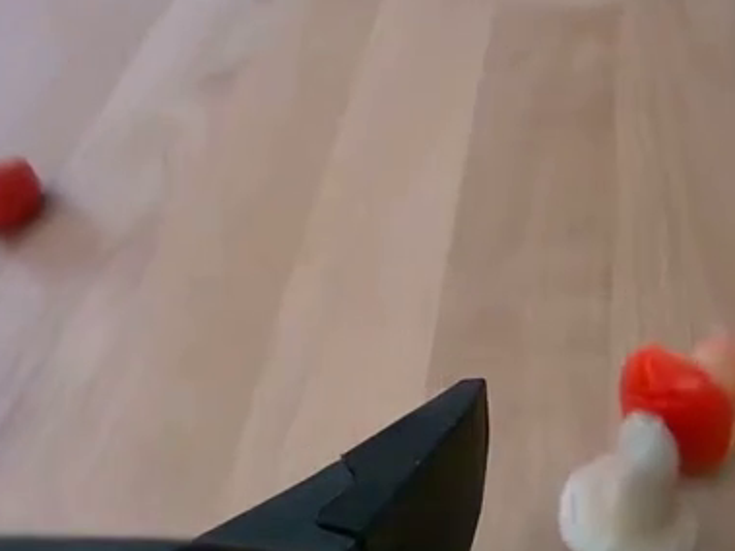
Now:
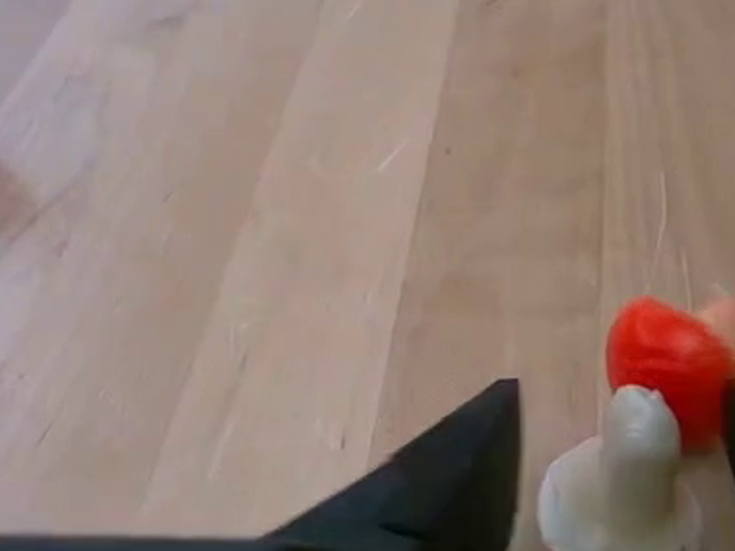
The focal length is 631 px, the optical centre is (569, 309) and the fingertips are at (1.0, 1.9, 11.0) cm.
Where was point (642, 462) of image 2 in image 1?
[646, 478]
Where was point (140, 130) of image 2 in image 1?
[199, 176]
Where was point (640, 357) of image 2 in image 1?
[648, 393]
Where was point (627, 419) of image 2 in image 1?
[634, 442]
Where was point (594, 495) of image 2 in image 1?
[606, 503]
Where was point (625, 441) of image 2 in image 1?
[632, 460]
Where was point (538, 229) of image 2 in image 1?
[556, 271]
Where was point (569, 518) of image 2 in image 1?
[585, 521]
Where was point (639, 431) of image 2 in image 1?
[644, 453]
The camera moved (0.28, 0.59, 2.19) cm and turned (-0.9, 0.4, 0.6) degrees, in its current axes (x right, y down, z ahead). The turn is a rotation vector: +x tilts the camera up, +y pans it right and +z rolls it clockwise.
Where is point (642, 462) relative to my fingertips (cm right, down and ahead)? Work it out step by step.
In image 1: (646, 478)
Lens distortion: small
Corrected for the turn = (646, 478) rotated by (0.9, -0.4, -0.6) degrees = (643, 466)
Shift in y = 466 - 462 = 4 px, too small to triangulate
Depth by eye ≈ 9.9 cm
Right of the camera = (x - centre x) · depth / focal length = (642 - 569) · 9.9 / 631 = 1.1 cm
Down from the camera = (y - centre y) · depth / focal length = (462 - 309) · 9.9 / 631 = 2.4 cm
Offset = (right, down, depth) - fingertips = (1.1, 2.4, 9.9) - (1.0, 1.9, 11.0) = (0.1, 0.5, -1.1) cm
If I closed now, would that point be between the fingertips? yes
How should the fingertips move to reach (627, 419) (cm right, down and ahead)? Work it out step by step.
In image 1: (634, 442)
Lens distortion: small, but the parallax is too slight for a reliable depth
Depth by eye ≈ 9.9 cm
Right of the camera = (x - centre x) · depth / focal length = (627 - 569) · 9.9 / 631 = 0.9 cm
Down from the camera = (y - centre y) · depth / focal length = (419 - 309) · 9.9 / 631 = 1.7 cm
Offset = (right, down, depth) - fingertips = (0.9, 1.7, 9.9) - (1.0, 1.9, 11.0) = (-0.1, -0.2, -1.1) cm
If I closed now, would that point be between the fingertips? yes
